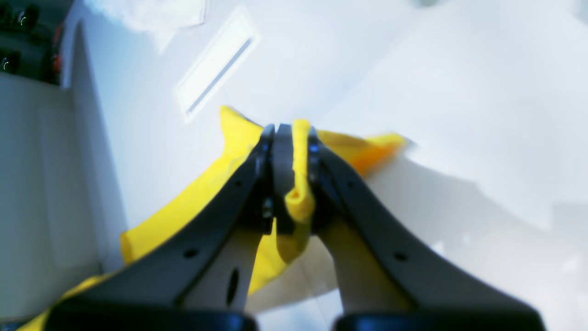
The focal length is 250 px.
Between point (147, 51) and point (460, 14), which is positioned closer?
point (460, 14)

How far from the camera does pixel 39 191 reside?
2.174 feet

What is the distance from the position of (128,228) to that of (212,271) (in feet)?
2.35

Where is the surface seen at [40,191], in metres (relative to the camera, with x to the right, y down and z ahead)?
(-0.680, 0.070, 0.663)

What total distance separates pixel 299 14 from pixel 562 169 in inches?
14.46

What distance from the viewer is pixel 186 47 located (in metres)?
0.54

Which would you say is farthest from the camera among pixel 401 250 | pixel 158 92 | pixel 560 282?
pixel 158 92

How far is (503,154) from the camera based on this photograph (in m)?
0.24

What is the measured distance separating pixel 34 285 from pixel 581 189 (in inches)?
37.36

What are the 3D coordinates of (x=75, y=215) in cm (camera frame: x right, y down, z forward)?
(-61.1, 13.8, 69.3)

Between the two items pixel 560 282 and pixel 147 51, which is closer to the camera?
pixel 560 282

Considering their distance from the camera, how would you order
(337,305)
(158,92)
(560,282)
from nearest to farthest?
(560,282), (337,305), (158,92)

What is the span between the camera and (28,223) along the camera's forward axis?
2.016 feet

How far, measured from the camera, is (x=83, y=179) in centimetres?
75.3

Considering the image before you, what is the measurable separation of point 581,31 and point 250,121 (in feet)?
1.28

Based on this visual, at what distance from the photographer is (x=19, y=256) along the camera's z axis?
22.50 inches

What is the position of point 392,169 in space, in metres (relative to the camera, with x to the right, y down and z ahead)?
(0.115, 0.004, 0.297)

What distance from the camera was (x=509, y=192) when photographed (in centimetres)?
23.6

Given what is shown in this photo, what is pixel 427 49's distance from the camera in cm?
28.4

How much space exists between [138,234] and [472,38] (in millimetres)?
701

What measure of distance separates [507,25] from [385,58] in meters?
0.12

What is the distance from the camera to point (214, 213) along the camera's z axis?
72mm

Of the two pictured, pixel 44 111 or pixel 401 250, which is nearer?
pixel 401 250
